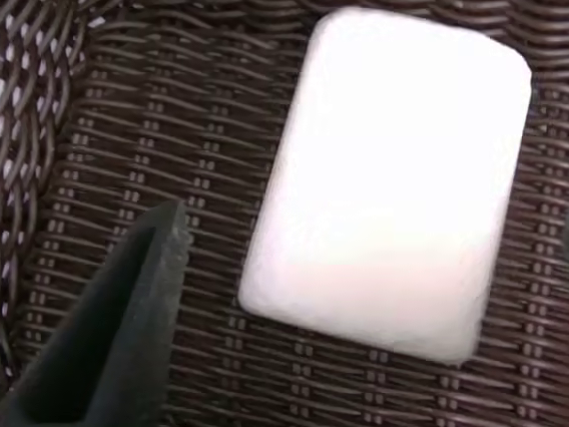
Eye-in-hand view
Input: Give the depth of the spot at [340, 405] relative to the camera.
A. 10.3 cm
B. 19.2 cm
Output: B
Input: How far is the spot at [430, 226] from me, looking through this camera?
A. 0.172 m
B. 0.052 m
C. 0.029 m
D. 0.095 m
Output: A
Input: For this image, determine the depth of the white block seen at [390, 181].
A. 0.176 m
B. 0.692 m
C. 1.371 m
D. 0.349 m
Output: A
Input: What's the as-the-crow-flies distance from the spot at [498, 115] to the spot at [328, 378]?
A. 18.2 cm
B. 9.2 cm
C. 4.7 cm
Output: B
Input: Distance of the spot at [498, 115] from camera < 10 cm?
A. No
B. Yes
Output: A
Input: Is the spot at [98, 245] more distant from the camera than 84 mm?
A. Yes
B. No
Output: A
